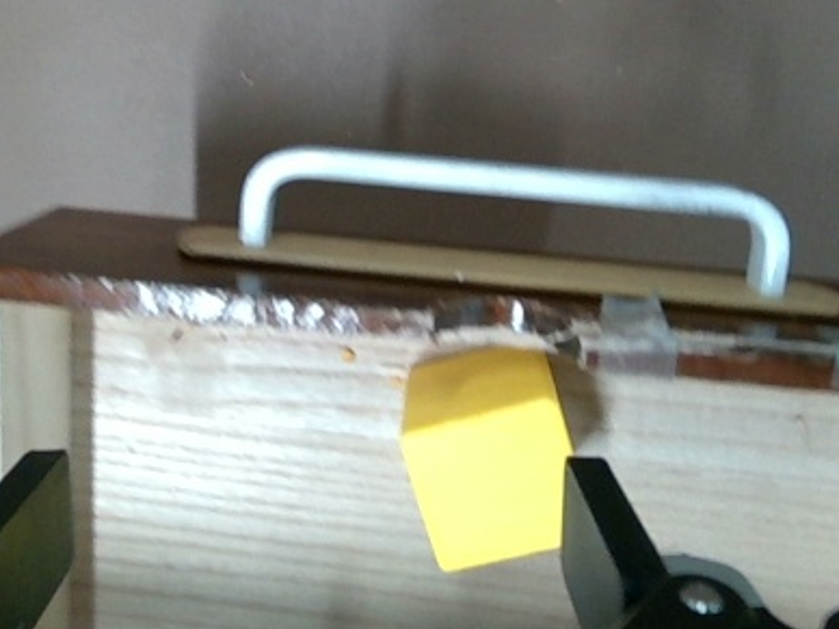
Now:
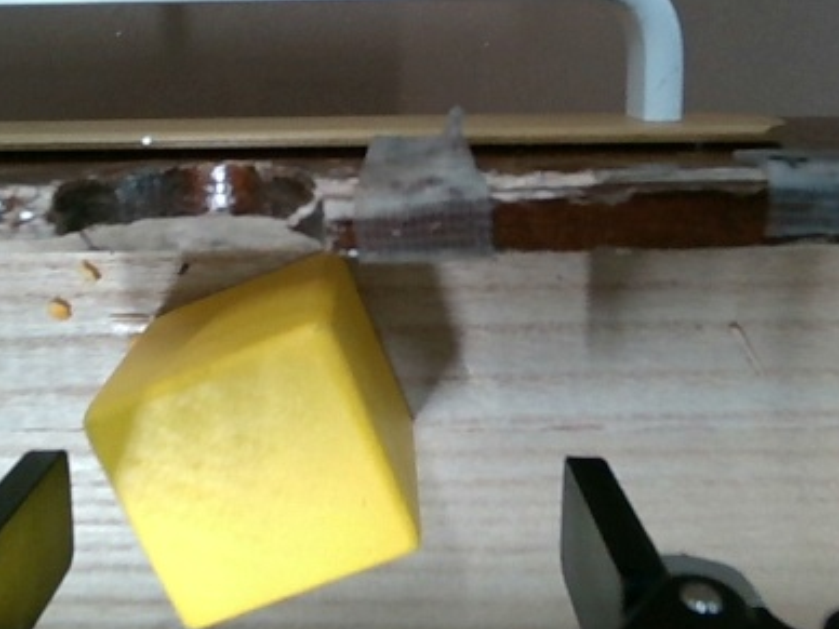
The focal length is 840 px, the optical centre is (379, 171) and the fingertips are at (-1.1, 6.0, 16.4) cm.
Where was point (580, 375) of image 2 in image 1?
[689, 437]
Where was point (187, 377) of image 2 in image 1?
[467, 419]
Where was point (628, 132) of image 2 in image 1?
[749, 302]
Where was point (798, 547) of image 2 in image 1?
[827, 574]
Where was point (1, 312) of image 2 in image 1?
[308, 352]
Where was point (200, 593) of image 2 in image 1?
[452, 548]
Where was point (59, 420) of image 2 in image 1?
[335, 427]
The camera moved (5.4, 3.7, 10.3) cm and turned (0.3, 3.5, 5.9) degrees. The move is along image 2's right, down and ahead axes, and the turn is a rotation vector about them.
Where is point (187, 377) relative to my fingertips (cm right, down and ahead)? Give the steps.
Match in image 1: (467, 419)
Lens distortion: small
Without the rotation = (467, 419) rotated by (-0.3, -3.5, -5.9) degrees = (441, 415)
Disparity in x = 441 - 187 = 254 px
Pixels from centre = 441 - 379 = 62 px
Depth = (focal length * move right - pixels from centre * move ahead) / disparity = (840 * 5.4 - 62 * 10.3) / 254 = (4536 - 638.6) / 254 = 3897.4 / 254 = 15.3 cm
Right of the camera = (x - centre x) * depth / focal length = (187 - 379) * 15.3 / 840 = -3.5 cm
Down from the camera = (y - centre y) * depth / focal length = (377 - 171) * 15.3 / 840 = 3.8 cm
From the fingertips = (right, down, depth) - fingertips = (-3.5, 3.8, 15.3) - (-1.1, 6.0, 16.4) = (-2.4, -2.2, -1.1) cm
Is that point where the fingertips would close? no
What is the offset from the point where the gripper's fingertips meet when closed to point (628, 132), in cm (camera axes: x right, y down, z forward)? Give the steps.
Match in image 1: (749, 302)
Lens distortion: small
Without the rotation = (749, 302) rotated by (-0.3, -3.5, -5.9) degrees = (701, 268)
Disparity in y = 268 - 132 = 136 px
Pixels from centre = 268 - 171 = 97 px
Depth = (focal length * move down - pixels from centre * move ahead) / disparity = (840 * 3.7 - 97 * 10.3) / 136 = (3108 - 999.1) / 136 = 2108.9 / 136 = 15.5 cm
Right of the camera = (x - centre x) * depth / focal length = (628 - 379) * 15.5 / 840 = 4.6 cm
Down from the camera = (y - centre y) * depth / focal length = (132 - 171) * 15.5 / 840 = -0.7 cm
From the fingertips = (right, down, depth) - fingertips = (4.6, -0.7, 15.5) - (-1.1, 6.0, 16.4) = (5.7, -6.7, -0.9) cm
Is that point where the fingertips would close? no
